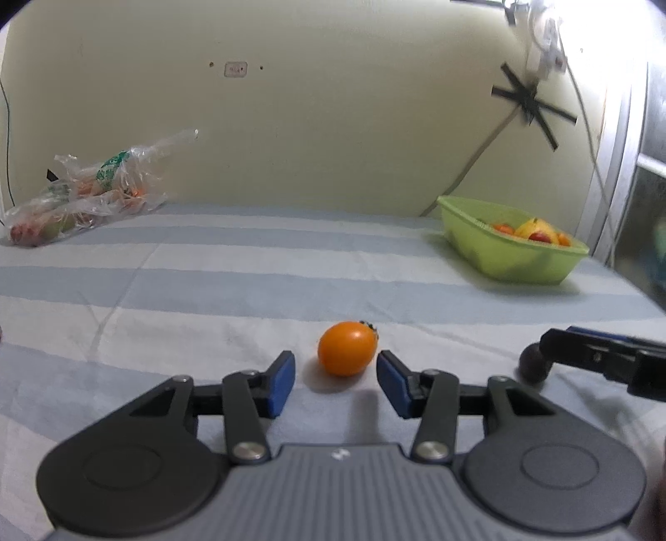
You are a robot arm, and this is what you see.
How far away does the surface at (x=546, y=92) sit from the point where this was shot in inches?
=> 16.0
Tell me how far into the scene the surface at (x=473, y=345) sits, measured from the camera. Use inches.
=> 8.1
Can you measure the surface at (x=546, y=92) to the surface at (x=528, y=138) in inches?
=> 4.4
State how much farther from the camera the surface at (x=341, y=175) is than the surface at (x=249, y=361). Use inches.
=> 11.5
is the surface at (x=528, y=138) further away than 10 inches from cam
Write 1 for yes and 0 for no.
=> 1
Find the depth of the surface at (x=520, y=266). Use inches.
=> 11.2
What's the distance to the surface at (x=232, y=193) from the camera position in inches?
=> 17.8
